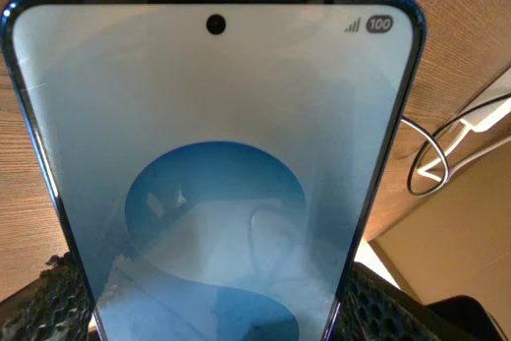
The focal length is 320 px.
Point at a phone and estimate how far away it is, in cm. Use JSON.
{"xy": [213, 99], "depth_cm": 6.7}
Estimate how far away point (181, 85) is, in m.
0.065
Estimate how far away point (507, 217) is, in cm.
65.8
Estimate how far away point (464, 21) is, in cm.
23.0
